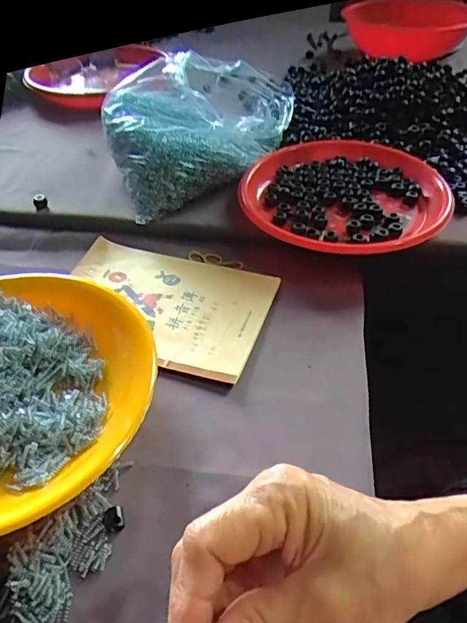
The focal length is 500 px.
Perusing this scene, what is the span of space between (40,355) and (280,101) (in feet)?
1.552

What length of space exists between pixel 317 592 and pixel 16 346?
1.039ft

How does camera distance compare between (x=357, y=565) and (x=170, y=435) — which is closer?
(x=357, y=565)

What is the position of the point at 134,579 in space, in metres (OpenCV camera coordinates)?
(-0.061, 0.165, 0.304)

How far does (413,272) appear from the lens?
57.5cm

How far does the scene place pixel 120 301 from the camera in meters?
0.438

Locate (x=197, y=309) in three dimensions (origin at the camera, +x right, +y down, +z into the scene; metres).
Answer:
(-0.035, -0.002, 0.482)

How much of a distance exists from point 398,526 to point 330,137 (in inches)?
22.60

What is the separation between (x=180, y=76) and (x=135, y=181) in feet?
0.441

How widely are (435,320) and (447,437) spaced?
0.738 ft

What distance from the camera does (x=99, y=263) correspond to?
53.3 centimetres

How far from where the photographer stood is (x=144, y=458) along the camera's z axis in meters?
0.364

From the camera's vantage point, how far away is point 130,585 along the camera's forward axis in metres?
0.302

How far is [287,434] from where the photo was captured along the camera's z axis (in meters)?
0.382

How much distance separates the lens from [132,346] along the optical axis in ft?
1.351

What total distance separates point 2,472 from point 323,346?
27.4 centimetres

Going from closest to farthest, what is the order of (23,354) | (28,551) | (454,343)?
(28,551), (23,354), (454,343)

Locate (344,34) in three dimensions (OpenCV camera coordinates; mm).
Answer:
(225, -561, 1003)

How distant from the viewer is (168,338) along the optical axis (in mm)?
452

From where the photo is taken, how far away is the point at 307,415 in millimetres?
396

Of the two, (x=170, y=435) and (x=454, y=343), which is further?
(x=454, y=343)

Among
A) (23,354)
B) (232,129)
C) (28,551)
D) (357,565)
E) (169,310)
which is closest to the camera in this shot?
(357,565)
